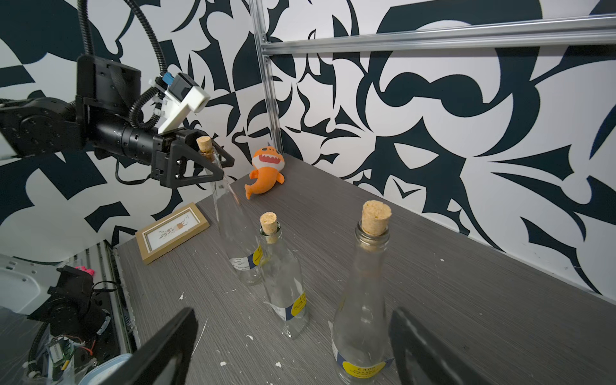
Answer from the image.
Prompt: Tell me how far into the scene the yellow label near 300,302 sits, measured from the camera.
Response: Close to 14.5 in.

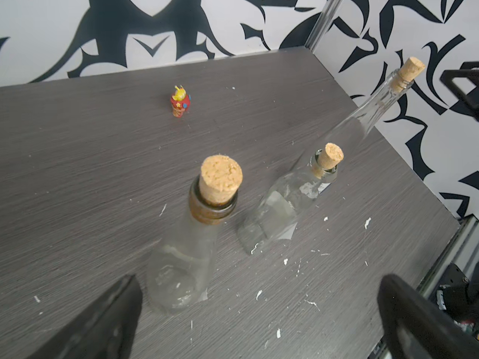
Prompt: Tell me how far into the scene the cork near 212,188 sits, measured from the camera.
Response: Close to 5.5 in.

